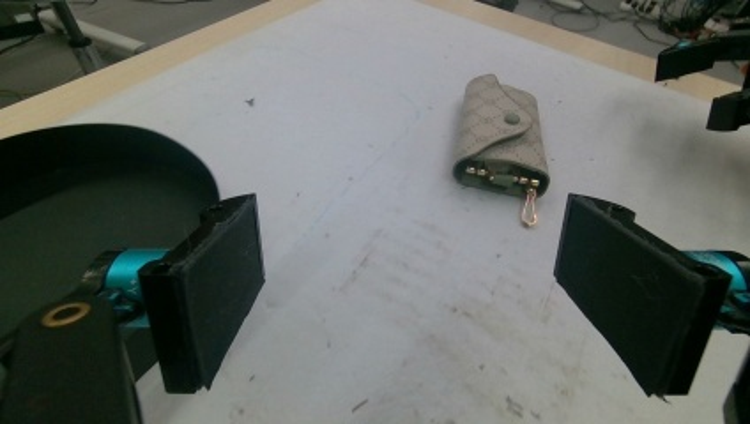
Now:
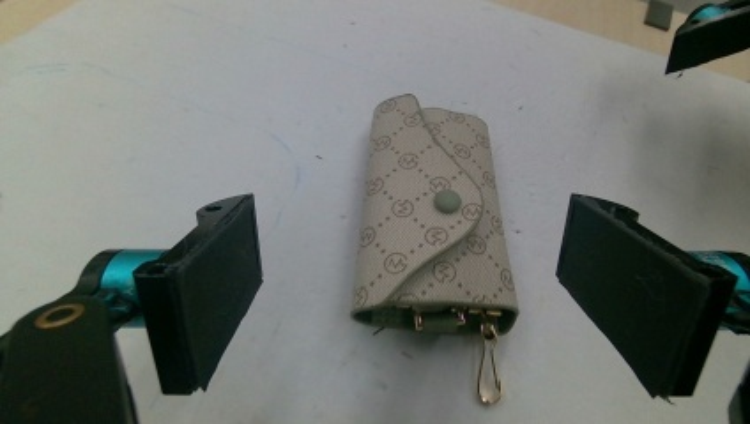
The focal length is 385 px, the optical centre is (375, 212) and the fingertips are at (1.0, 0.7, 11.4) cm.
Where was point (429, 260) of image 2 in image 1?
[500, 140]
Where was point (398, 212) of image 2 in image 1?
[483, 122]
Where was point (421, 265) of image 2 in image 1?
[496, 142]
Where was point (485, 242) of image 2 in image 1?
[532, 144]
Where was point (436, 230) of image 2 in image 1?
[505, 129]
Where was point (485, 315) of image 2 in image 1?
[530, 184]
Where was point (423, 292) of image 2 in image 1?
[496, 155]
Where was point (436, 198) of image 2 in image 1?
[505, 117]
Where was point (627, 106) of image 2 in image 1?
[633, 110]
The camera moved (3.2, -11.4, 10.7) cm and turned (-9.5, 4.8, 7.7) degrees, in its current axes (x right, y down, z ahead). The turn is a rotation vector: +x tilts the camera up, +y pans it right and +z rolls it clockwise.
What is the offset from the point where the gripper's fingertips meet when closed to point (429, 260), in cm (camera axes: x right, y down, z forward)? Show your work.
In image 1: (500, 140)
Lens distortion: small
Corrected for the turn = (500, 140) rotated by (9.5, -4.8, -7.7) degrees = (455, 59)
Parallax in y = 59 − 260 = -201 px
Pixels from centre = 59 − 212 = -153 px
Depth = (focal length × move down − pixels from centre × move ahead) ÷ parallax = (385 × (-11.4) − (-153) × 10.7) ÷ (-201) = (-4389 − (-1637.1)) ÷ (-201) = -2751.9 ÷ (-201) = 13.7 cm
Right of the camera = (x − centre x) × depth ÷ focal length = (429 − 375) × 13.7 ÷ 385 = 1.9 cm
Down from the camera = (y − centre y) × depth ÷ focal length = (260 − 212) × 13.7 ÷ 385 = 1.7 cm
Offset = (right, down, depth) − fingertips = (1.9, 1.7, 13.7) − (1.0, 0.7, 11.4) = (0.9, 1.0, 2.3) cm
Is that point where the fingertips would close? no
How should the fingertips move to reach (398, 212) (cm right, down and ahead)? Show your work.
In image 1: (483, 122)
Lens distortion: small
Corrected for the turn = (483, 122) rotated by (9.5, -4.8, -7.7) degrees = (436, 42)
Parallax in y = 42 − 212 = -170 px
Pixels from centre = 42 − 212 = -170 px
Depth = (focal length × move down − pixels from centre × move ahead) ÷ parallax = (385 × (-11.4) − (-170) × 10.7) ÷ (-170) = (-4389 − (-1819)) ÷ (-170) = -2570 ÷ (-170) = 15.1 cm
Right of the camera = (x − centre x) × depth ÷ focal length = (398 − 375) × 15.1 ÷ 385 = 0.9 cm
Down from the camera = (y − centre y) × depth ÷ focal length = (212 − 212) × 15.1 ÷ 385 = 0.0 cm
Offset = (right, down, depth) − fingertips = (0.9, 0.0, 15.1) − (1.0, 0.7, 11.4) = (-0.1, -0.7, 3.7) cm
Is that point where the fingertips would close? no
